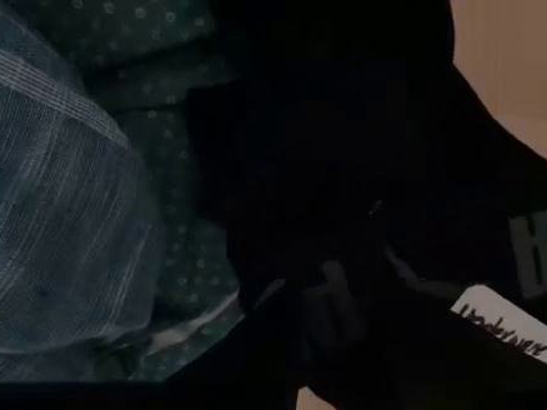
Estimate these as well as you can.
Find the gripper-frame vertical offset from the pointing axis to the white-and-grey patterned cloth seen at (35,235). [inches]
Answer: 0.7 inches up in the tool frame.
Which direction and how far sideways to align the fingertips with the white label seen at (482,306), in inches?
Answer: For the white label seen at (482,306): 1.5 inches to the right.
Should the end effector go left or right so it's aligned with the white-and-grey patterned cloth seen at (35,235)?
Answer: Left.
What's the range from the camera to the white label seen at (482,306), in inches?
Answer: Depth: 4.4 inches.
